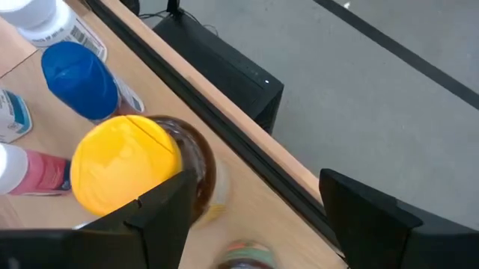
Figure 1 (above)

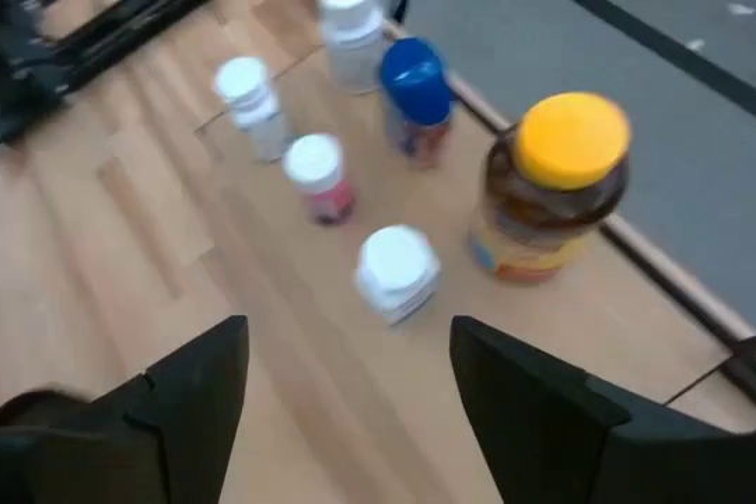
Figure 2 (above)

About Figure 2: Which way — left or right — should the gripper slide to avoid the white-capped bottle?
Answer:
right
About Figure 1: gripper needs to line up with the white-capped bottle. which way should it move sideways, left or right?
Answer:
left
